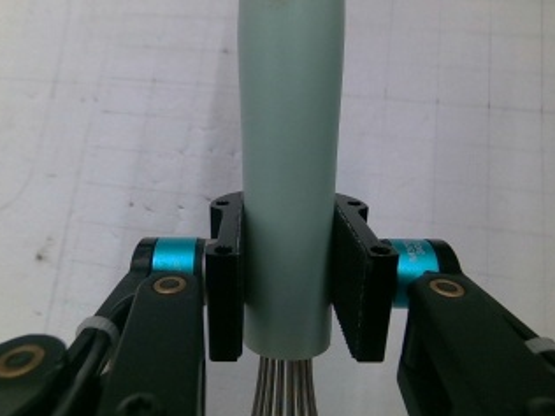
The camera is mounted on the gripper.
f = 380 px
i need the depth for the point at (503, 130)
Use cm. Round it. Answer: The camera is separated from the point at (503, 130) by 19 cm.
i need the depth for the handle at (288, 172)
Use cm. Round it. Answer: The camera is separated from the handle at (288, 172) by 8 cm.
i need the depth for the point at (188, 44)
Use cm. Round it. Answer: The camera is separated from the point at (188, 44) by 20 cm.
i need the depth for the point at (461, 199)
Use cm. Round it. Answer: The camera is separated from the point at (461, 199) by 18 cm.
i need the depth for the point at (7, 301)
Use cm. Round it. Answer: The camera is separated from the point at (7, 301) by 18 cm.
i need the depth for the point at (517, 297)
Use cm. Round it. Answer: The camera is separated from the point at (517, 297) by 17 cm.
